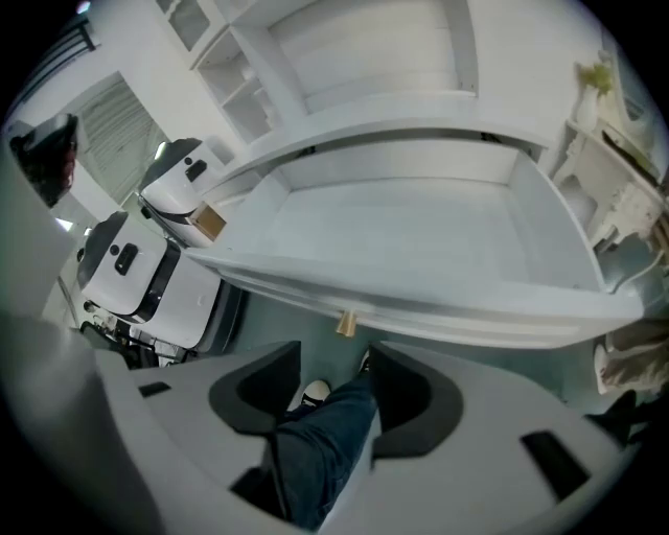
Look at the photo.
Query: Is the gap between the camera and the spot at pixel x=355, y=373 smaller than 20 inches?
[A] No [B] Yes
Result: [A]
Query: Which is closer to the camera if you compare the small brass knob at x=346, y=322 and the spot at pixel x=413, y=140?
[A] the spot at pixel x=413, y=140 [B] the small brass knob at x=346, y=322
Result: [B]
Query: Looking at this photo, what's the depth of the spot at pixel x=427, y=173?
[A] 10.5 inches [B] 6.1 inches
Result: [A]
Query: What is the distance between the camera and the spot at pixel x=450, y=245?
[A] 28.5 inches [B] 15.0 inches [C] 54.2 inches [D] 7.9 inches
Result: [D]
